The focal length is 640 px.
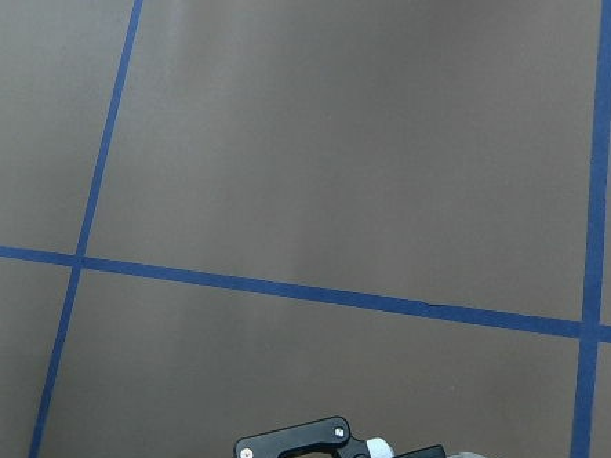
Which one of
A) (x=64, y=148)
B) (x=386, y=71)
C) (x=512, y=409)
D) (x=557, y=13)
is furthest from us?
(x=64, y=148)

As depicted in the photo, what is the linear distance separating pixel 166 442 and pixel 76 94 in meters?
0.326

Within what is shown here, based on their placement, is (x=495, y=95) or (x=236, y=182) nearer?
(x=495, y=95)

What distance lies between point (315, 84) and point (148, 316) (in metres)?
0.225

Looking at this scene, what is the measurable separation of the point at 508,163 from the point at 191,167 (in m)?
0.249

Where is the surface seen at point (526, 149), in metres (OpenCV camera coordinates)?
(0.145, -0.052, 0.419)

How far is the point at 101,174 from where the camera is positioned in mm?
557

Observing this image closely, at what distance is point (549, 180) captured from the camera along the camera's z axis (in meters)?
0.409

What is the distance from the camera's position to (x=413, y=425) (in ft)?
1.343

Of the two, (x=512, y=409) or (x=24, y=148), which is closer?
(x=512, y=409)

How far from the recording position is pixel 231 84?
523 mm

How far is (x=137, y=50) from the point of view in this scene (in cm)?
57.2

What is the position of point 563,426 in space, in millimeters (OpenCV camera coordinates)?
(151, 116, 377)

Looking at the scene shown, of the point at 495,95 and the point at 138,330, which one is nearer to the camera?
the point at 495,95

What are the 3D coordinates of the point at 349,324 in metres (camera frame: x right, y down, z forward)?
(0.030, 0.066, 0.440)

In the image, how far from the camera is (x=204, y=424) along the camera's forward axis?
467 millimetres

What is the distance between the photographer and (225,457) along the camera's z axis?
45.4cm

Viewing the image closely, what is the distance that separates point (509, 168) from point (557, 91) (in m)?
0.060

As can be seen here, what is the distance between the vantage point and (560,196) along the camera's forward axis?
0.405 meters

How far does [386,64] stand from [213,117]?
149 mm

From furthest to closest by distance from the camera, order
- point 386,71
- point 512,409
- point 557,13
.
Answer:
point 386,71, point 557,13, point 512,409

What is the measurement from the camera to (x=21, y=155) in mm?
601

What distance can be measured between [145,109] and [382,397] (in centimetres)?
31.6
